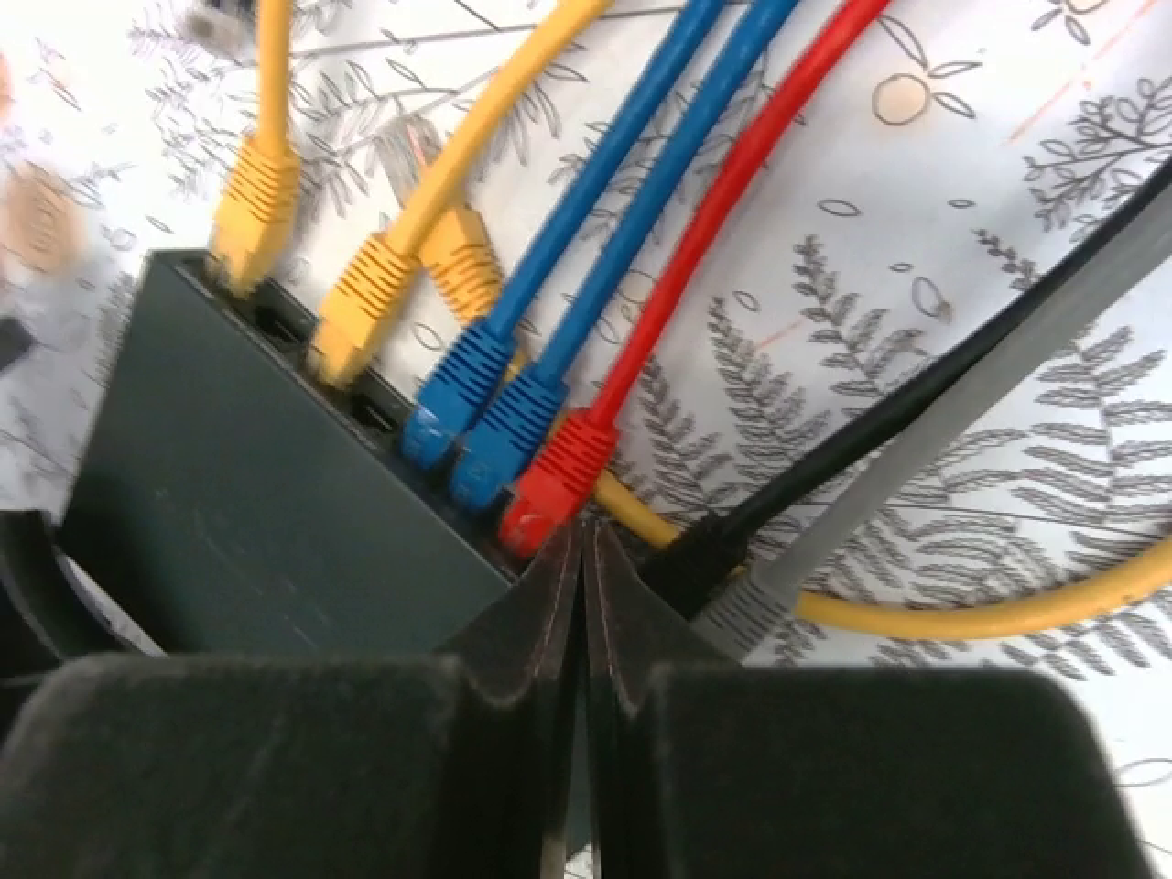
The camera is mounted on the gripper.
Ignore everything else; how wide is the red plug @ (555, 486)?
A: 2.5 centimeters
B: 1.3 centimeters
C: 4.6 centimeters
-> B
So how far away from us is the red plug @ (555, 486) in this picture?
A: 9.4 centimeters
B: 6.0 centimeters
C: 14.8 centimeters
-> C
What is the longest measurement of the end yellow plug @ (259, 206)?
A: 3.3 centimeters
B: 1.5 centimeters
-> A
I'd like to know the distance between the end yellow plug @ (259, 206) and the red plug @ (555, 486).
A: 8.9 centimeters
B: 18.4 centimeters
C: 12.8 centimeters
-> A
What's the z-distance of the end yellow plug @ (259, 206) from the camera?
A: 15.6 centimeters
B: 9.0 centimeters
-> A
